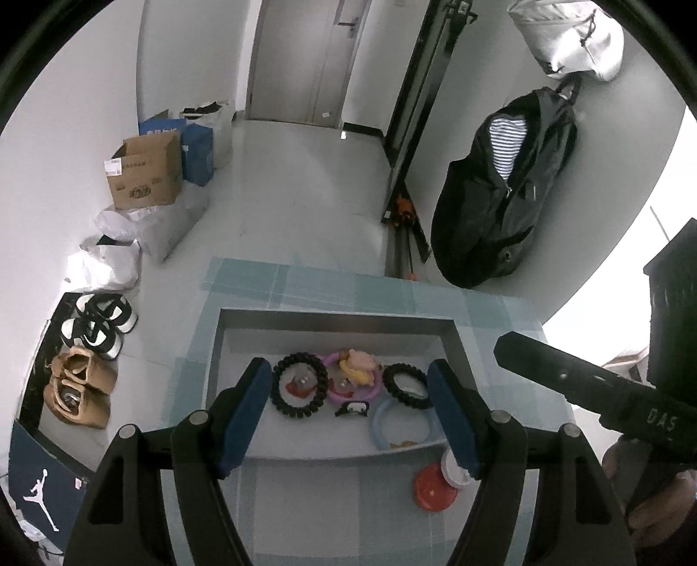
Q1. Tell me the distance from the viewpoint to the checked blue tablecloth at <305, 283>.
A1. Approximately 272 millimeters

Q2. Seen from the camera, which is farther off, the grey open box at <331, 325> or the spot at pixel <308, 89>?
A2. The spot at pixel <308, 89>

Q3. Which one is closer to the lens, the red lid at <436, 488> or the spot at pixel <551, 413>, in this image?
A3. The red lid at <436, 488>

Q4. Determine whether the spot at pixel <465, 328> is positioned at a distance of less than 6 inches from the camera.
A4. No

